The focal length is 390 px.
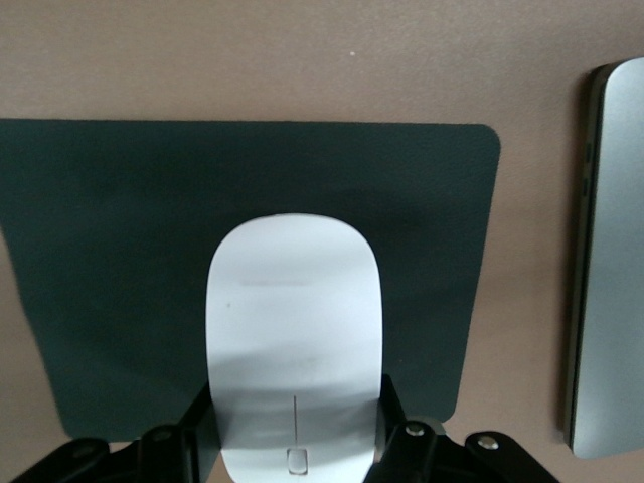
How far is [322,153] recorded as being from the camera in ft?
0.528

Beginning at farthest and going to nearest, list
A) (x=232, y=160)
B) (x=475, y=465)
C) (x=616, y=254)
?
(x=616, y=254)
(x=232, y=160)
(x=475, y=465)

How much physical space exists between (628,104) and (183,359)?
226mm

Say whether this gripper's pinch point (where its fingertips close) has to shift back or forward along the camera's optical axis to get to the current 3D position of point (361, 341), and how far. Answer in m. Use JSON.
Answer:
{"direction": "back", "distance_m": 0.029}

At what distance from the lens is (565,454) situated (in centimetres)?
23.9

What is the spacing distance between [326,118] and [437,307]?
0.343 feet

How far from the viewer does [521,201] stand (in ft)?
0.576

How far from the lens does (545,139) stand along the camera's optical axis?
0.544 ft

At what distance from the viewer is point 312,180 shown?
0.540 ft

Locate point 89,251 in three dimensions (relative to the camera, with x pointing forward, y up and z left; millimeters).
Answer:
(167, -2, 102)

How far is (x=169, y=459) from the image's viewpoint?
99 millimetres

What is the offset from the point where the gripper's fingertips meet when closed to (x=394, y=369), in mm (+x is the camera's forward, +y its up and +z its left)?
(40, -3, -47)

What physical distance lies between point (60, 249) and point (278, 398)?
11.4cm

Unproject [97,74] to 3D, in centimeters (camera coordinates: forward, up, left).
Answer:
(14.3, 6.3, 8.5)

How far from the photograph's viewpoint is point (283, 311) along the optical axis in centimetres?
13.1

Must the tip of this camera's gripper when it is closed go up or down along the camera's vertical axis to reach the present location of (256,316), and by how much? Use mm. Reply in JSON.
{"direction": "up", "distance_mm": 39}

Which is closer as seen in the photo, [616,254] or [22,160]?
[22,160]

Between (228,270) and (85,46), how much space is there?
0.321 feet

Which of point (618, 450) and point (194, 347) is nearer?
point (194, 347)

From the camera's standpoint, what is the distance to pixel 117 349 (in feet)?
0.611

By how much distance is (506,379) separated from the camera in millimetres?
213

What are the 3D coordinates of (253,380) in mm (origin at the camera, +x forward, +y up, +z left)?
(135, -47, 25)

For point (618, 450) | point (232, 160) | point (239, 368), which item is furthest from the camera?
point (618, 450)

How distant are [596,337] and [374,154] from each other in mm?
149

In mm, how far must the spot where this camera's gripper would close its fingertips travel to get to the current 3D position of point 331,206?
80

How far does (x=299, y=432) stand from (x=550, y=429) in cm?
17.4

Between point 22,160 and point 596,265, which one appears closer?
point 22,160
